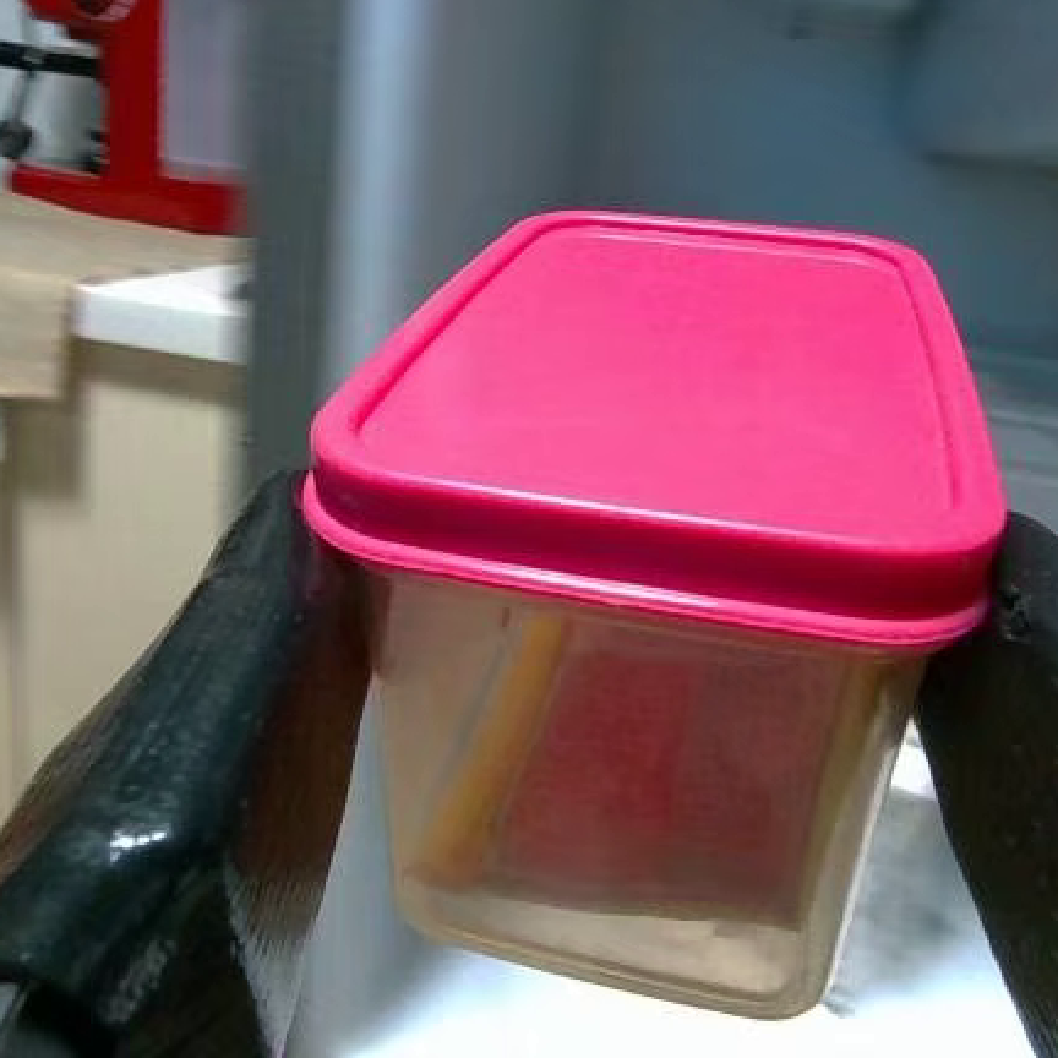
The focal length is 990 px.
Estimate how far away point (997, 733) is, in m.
0.077
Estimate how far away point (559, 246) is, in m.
0.140
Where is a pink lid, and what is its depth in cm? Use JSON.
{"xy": [655, 415], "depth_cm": 9.3}
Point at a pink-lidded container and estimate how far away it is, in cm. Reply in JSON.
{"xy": [662, 483], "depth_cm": 7.9}
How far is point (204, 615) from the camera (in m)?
0.070
